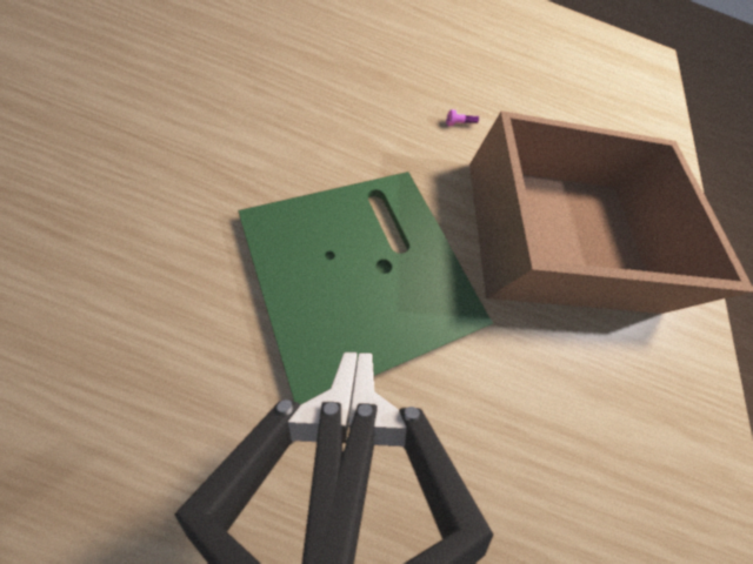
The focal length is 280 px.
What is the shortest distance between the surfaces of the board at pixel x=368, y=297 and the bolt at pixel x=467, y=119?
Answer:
8.8 centimetres.
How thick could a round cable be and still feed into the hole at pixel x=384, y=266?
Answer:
1.3 centimetres.
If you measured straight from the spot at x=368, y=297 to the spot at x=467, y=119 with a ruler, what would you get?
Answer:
22.9 centimetres.
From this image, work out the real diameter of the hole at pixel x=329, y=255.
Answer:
0.8 centimetres.
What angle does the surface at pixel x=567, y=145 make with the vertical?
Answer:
0°.
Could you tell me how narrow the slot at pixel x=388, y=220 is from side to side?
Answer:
1.6 centimetres.
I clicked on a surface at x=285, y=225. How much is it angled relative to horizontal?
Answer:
0°.
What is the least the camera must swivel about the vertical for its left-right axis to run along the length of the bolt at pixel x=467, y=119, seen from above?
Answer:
5°.
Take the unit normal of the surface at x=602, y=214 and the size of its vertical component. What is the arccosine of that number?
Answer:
0°.
